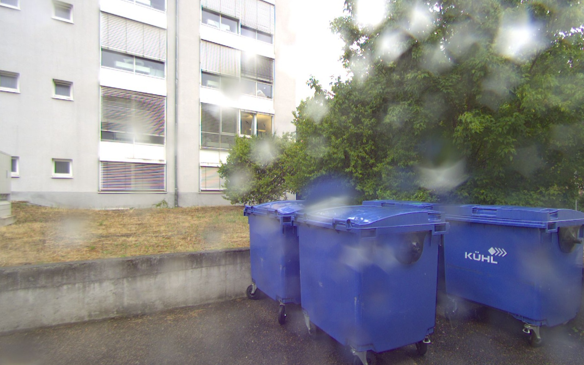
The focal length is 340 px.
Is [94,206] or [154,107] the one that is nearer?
[94,206]

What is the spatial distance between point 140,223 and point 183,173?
8.93 meters

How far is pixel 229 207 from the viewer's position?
42.7 feet

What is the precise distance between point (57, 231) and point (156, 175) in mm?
9721

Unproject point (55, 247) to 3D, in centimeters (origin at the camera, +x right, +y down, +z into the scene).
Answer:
(-334, 89, 485)

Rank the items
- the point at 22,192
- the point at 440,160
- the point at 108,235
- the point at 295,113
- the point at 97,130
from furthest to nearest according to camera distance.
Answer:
1. the point at 97,130
2. the point at 22,192
3. the point at 295,113
4. the point at 440,160
5. the point at 108,235

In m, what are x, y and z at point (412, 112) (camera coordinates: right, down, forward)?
(2.62, -1.46, 7.32)

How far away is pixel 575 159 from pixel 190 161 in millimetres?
14824

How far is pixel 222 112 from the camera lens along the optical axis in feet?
58.9

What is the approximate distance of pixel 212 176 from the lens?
57.4ft

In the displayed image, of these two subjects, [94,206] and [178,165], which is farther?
[178,165]

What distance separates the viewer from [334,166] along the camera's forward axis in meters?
9.55

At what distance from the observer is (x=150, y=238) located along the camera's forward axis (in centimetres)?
587

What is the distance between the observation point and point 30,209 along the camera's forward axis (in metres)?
10.2

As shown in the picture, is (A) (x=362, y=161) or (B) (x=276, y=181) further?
(B) (x=276, y=181)

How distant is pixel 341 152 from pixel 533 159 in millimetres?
4745

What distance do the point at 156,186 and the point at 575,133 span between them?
50.4ft

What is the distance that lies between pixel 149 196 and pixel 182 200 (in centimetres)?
154

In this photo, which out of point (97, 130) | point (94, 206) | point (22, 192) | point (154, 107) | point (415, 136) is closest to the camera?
point (415, 136)

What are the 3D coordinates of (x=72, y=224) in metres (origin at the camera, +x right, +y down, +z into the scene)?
(-4.80, 0.89, 7.51)

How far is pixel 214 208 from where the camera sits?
1294 cm

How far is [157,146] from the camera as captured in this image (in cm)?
1615

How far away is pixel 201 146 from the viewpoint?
681 inches
